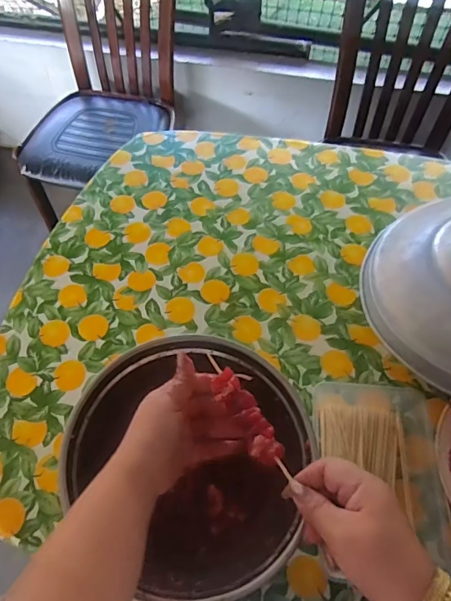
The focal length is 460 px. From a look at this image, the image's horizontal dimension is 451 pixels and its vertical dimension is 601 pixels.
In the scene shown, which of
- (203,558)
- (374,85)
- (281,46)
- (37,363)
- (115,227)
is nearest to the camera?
(203,558)

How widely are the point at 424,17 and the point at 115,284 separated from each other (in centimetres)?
108.5

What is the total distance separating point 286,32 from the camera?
4.851ft

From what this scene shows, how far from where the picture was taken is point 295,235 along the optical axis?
2.747ft

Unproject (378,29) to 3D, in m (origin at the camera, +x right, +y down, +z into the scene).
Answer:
(0.412, -0.731, 1.219)

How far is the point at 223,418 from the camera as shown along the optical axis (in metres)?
0.490

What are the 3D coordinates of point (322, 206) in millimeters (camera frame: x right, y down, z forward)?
(185, -182, 881)

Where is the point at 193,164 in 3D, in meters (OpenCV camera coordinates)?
(-0.066, -0.282, 0.930)

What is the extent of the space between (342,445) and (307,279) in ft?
0.921

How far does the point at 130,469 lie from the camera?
0.397 m

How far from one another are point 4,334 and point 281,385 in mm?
467

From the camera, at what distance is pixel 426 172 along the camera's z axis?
3.058 feet

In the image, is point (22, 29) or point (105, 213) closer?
point (105, 213)

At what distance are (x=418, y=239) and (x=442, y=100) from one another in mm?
880

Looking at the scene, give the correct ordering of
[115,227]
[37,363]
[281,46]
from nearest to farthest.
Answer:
[37,363]
[115,227]
[281,46]

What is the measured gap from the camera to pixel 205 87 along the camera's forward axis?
5.027ft

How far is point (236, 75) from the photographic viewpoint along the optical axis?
1473 millimetres

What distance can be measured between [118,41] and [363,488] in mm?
1485

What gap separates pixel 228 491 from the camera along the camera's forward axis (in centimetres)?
59.5

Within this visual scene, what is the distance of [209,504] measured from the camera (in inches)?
23.14

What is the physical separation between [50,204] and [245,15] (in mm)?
910

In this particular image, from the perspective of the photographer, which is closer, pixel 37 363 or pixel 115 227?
pixel 37 363

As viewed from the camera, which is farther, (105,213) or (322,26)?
(322,26)
